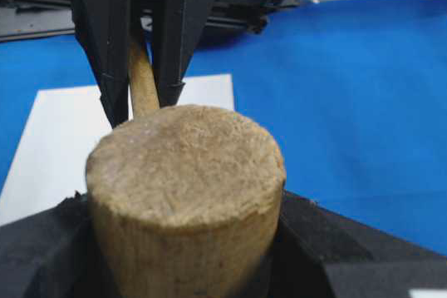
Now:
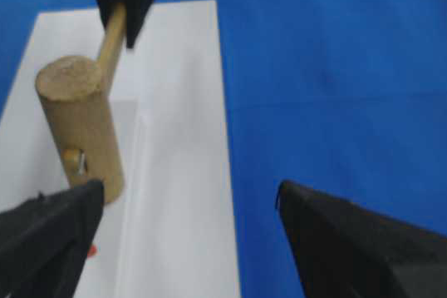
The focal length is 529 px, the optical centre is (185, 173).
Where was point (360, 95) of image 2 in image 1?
[399, 192]
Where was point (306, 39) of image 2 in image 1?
[332, 121]
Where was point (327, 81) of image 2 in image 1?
[360, 173]
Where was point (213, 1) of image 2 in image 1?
[228, 76]
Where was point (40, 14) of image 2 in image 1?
[40, 92]
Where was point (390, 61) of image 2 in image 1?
[430, 148]
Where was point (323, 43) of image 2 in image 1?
[352, 126]
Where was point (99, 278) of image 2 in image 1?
out of view
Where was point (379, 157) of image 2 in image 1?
hidden
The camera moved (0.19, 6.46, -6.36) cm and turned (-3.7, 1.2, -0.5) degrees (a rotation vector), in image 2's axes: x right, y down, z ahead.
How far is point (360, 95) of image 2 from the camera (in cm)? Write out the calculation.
Same point in image 1: (399, 192)
Lens distortion: small
Without the rotation = (399, 192) rotated by (3.7, -1.2, 0.5) degrees = (386, 160)
Shift in y = 160 − 95 = 65 px
Pixels from centre = 160 − 173 = -13 px
Depth = (focal length × move down − pixels from centre × move ahead) ÷ shift = (529 × 6.46 − (-13) × (-6.36)) ÷ 65 = (3417.34 − 82.68) ÷ 65 = 3334.66 ÷ 65 = 51.3 cm
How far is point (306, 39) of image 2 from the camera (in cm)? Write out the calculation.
Same point in image 1: (332, 121)
Lens distortion: small
Without the rotation = (332, 121) rotated by (3.7, -1.2, 0.5) degrees = (322, 88)
Shift in y = 88 − 39 = 49 px
Pixels from centre = 88 − 173 = -85 px
Depth = (focal length × move down − pixels from centre × move ahead) ÷ shift = (529 × 6.46 − (-85) × (-6.36)) ÷ 49 = (3417.34 − 540.6) ÷ 49 = 2876.74 ÷ 49 = 58.7 cm
